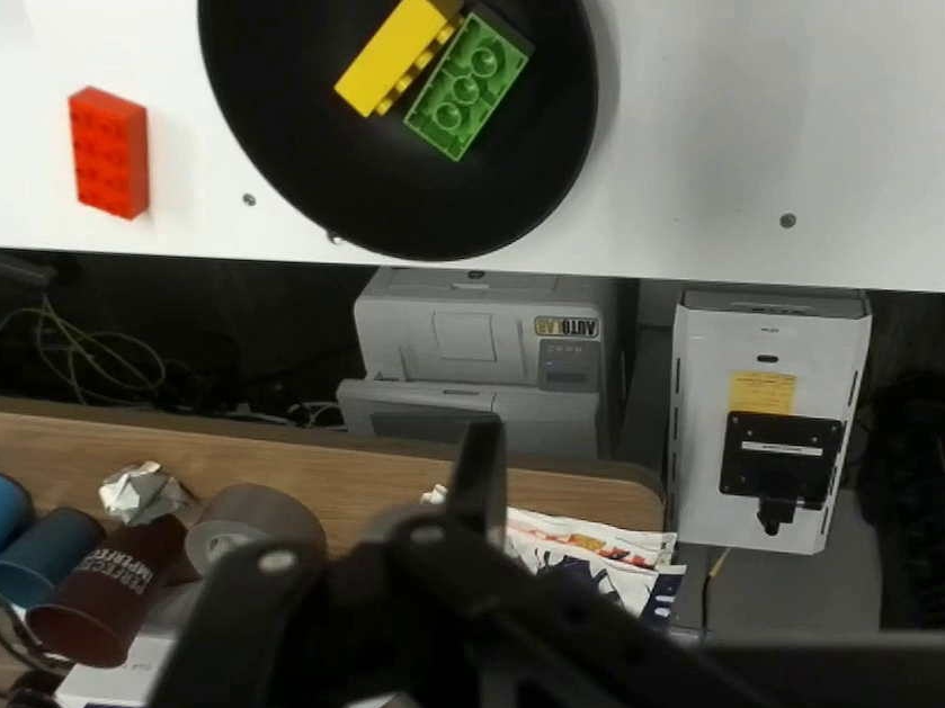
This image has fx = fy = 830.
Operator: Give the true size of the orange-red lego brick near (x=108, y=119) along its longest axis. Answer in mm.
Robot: 64 mm.
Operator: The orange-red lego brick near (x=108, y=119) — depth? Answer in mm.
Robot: 435 mm.
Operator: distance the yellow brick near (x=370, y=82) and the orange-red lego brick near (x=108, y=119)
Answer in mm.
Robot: 159 mm.
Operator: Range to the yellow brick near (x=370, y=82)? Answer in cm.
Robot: 38.4 cm.
